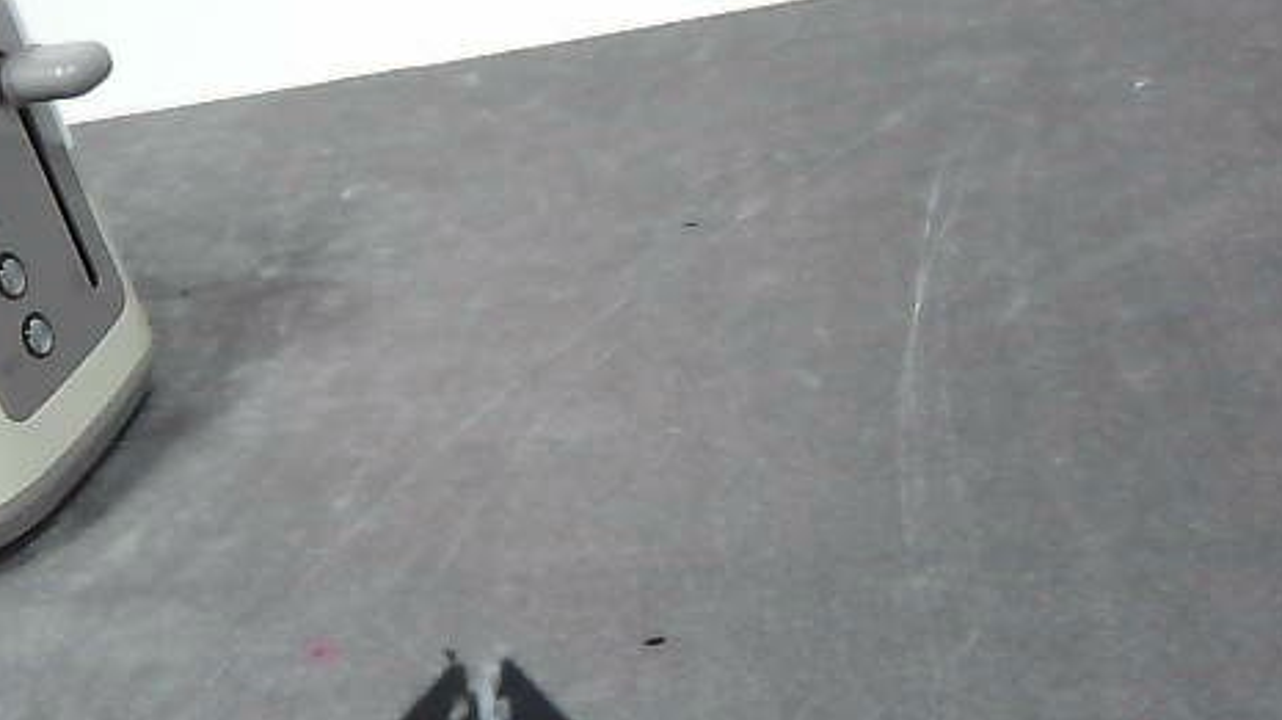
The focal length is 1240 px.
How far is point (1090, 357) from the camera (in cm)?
36.4
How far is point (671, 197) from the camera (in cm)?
52.4
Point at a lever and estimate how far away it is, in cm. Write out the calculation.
Location: (39, 73)
Edges: (2, 80), (111, 61)
Span in the image = √((111 - 2)² + (80 - 61)²) = 111 px
Actual span ≈ 3.2 cm
Depth = focal length × actual span / span in the image = 1240 × 3.2 / 111 = 35.7 cm
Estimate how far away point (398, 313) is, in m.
0.489
